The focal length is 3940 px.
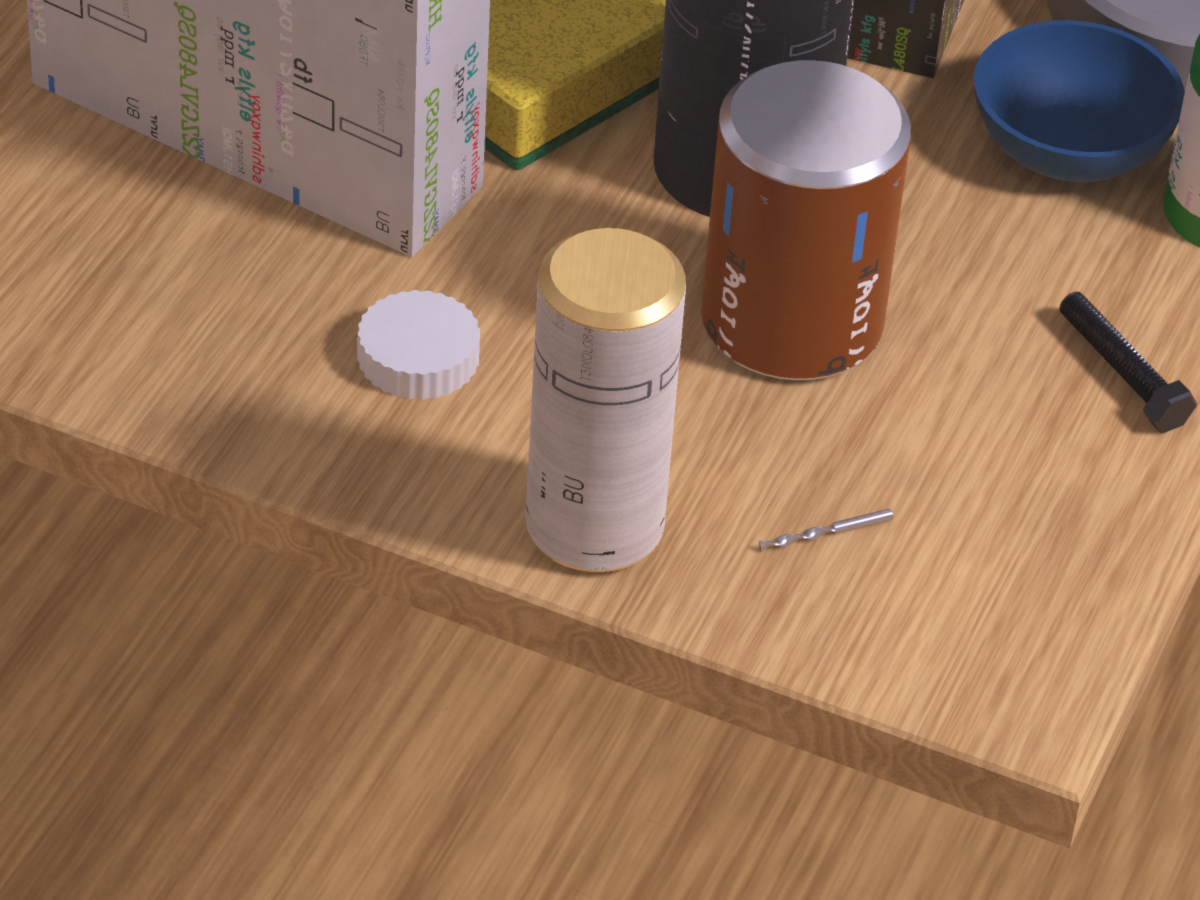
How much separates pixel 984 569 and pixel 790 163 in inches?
6.74

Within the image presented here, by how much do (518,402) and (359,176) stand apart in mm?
120

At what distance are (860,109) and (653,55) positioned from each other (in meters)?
0.177

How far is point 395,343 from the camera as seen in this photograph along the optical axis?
61.09 inches

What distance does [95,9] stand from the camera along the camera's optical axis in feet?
5.313

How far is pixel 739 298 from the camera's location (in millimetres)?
1544

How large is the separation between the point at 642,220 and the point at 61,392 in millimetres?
255

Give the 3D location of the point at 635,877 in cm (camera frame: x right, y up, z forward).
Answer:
(2.2, -26.0, 239.6)

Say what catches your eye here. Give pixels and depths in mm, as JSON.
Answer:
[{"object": "cap", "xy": [418, 344], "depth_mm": 1552}, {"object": "bowl", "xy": [1077, 99], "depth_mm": 1691}]

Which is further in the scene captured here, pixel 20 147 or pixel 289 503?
pixel 20 147

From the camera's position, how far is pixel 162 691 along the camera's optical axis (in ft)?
8.145

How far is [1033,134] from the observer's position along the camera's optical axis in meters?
1.676

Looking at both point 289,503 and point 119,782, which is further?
point 119,782

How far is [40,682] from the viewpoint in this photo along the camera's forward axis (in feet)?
8.145

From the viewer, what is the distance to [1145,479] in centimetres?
153.9

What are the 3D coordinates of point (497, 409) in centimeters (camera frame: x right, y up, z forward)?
(-4.0, 1.6, 154.8)

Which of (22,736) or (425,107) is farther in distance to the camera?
(22,736)

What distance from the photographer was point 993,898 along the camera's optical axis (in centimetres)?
239.9
